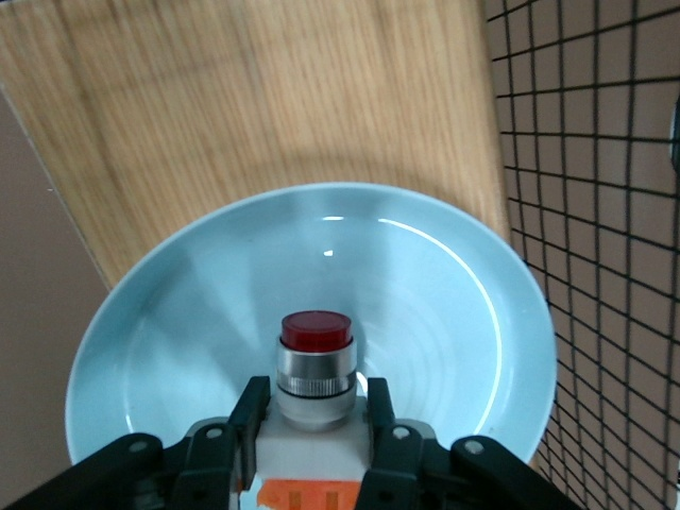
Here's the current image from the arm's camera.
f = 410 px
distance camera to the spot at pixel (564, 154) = 128 mm
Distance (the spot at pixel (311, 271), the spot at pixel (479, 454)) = 81 mm
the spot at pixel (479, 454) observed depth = 105 mm
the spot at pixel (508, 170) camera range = 158 mm
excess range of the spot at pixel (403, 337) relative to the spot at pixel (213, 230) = 37 mm
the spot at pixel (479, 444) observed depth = 109 mm
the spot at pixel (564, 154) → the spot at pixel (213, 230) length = 114 mm
